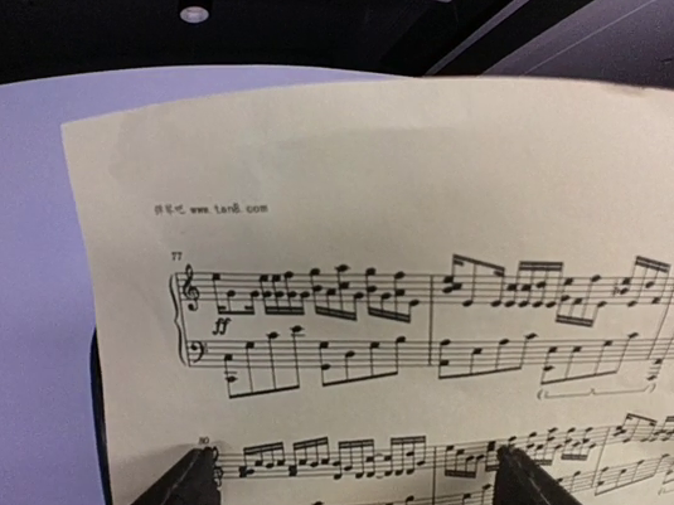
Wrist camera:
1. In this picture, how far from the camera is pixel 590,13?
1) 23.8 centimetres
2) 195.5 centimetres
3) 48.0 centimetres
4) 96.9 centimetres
2
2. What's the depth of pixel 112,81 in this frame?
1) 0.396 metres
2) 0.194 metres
1
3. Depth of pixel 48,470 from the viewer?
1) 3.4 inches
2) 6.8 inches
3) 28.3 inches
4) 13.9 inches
4
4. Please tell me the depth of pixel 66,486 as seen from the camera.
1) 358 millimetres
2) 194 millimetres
1
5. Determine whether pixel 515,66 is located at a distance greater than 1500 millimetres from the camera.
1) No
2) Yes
2
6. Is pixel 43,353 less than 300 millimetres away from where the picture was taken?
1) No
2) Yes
1
